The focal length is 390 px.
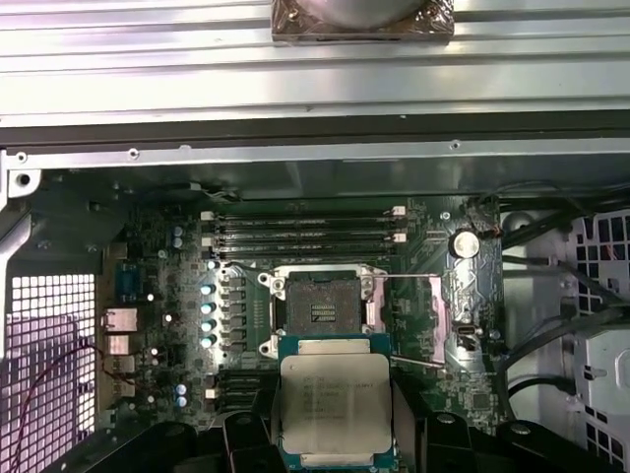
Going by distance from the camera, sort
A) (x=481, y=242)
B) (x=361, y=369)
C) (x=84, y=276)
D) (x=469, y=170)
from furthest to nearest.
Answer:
(x=481, y=242) > (x=84, y=276) > (x=469, y=170) > (x=361, y=369)

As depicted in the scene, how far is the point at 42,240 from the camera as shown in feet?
0.652

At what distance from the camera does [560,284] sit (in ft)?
1.047

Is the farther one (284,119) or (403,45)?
(403,45)

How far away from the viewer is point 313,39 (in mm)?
342

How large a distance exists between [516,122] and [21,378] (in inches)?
10.88

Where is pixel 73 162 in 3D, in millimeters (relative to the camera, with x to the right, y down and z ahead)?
(-104, -34, 169)

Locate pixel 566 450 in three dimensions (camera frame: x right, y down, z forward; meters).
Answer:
(0.063, 0.052, 0.096)

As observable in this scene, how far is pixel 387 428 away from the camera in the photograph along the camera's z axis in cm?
15.2

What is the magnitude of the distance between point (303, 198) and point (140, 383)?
7.66 inches

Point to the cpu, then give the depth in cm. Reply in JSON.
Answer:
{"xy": [335, 399], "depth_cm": 15.4}

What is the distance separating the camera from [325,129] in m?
0.166

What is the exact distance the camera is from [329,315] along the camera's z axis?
1.003ft

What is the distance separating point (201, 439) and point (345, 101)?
296mm

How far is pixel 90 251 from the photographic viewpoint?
0.820 ft

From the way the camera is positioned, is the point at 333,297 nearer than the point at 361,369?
No

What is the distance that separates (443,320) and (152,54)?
1.107 feet

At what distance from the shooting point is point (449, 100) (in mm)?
334
